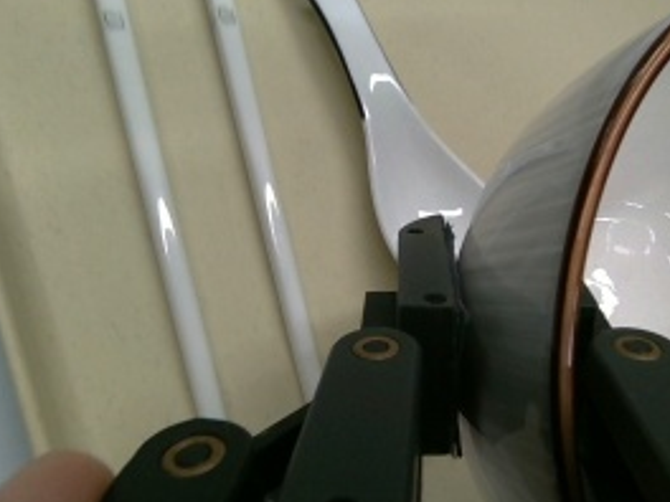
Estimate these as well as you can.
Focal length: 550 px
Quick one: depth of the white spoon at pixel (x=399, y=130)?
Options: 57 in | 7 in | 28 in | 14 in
7 in
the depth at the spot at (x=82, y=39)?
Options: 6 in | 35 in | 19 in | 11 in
6 in
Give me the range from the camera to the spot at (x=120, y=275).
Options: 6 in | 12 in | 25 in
6 in
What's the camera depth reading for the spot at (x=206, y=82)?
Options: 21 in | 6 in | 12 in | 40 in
6 in
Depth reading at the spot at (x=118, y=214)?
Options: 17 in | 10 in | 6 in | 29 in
6 in
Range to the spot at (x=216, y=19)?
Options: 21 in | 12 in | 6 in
6 in
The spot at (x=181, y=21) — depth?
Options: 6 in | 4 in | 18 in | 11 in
6 in
